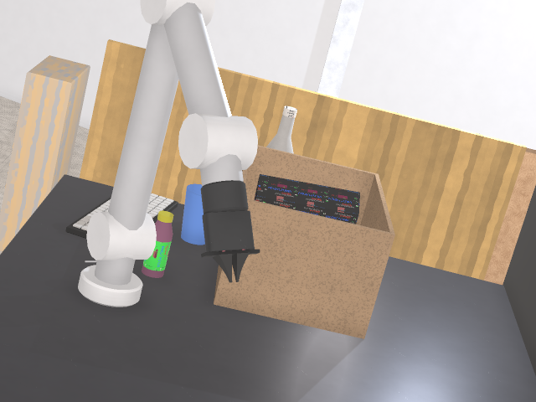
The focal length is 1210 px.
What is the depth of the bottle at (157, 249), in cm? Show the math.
Actual size ≈ 13.4 cm
Endpoints: (151, 277), (167, 211)
Apparent size = sqrt((167 - 151)^2 + (277 - 211)^2) = 68 px
Distance from the camera = focal length * actual size / apparent size = 1210 * 13.4 / 68 = 238.4 cm
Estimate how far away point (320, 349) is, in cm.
223.5
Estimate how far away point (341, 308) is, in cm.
231.3
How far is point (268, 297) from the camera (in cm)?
230.7
